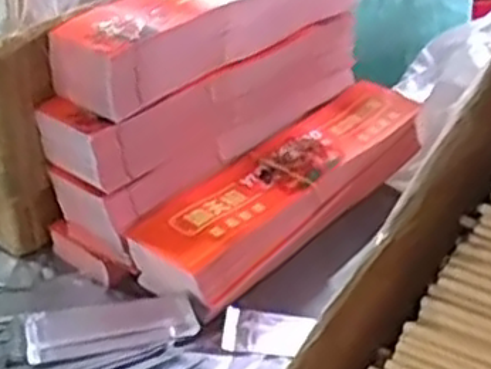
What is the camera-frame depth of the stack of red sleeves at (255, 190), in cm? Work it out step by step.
Edge pixels: (146, 289), (404, 97)
Physical size parallel to the image plane: about 29.6 cm
Size in the image = sqrt((404 - 146)^2 + (289 - 97)^2) = 322 px
Focal length: about 840 px
Distance = focal length * physical size / size in the image = 840 * 29.6 / 322 = 77.2 cm
